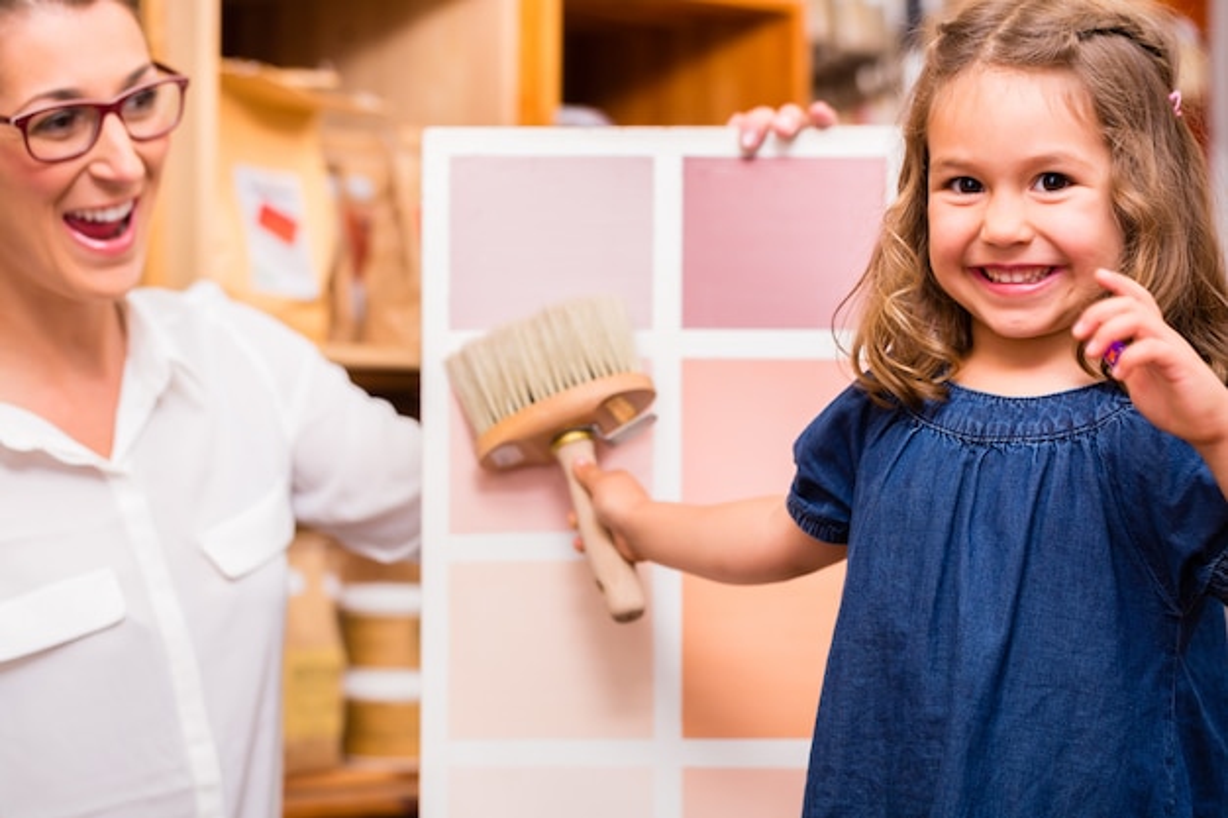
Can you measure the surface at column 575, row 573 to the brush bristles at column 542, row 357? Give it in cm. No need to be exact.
Taking depth into account, the surface at column 575, row 573 and the brush bristles at column 542, row 357 are 17 cm apart.
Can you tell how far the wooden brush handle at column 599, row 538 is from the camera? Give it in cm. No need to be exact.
Along the camera's viewing axis, the wooden brush handle at column 599, row 538 is 174 cm out.
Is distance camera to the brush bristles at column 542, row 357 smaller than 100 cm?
no
